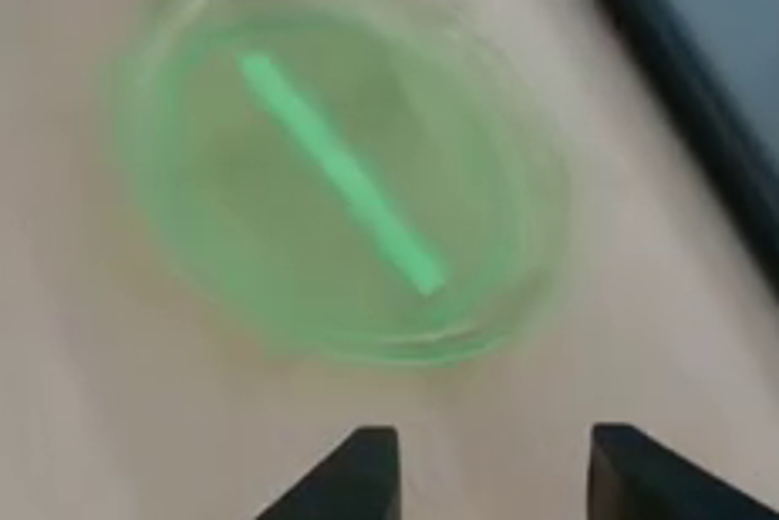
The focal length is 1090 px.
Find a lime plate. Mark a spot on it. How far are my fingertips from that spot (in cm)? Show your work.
Where the fingertips would meet: at (488, 468), depth: about 10.9 cm
Lime plate: at (338, 211), depth: about 34.2 cm
Forward = object depth - fingertip depth = 34.2 - 10.9 = 23.3 cm
Right of the fingertips: about -2.4 cm
Down from the fingertips: about -4.1 cm
Total distance = sqrt(forward^2 + right^2 + down^2) = sqrt(23.3^2 + (-2.4)^2 + (-4.1)^2) = 23.8 cm
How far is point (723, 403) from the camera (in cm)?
36.6
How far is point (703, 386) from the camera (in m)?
0.367
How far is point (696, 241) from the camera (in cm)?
40.2
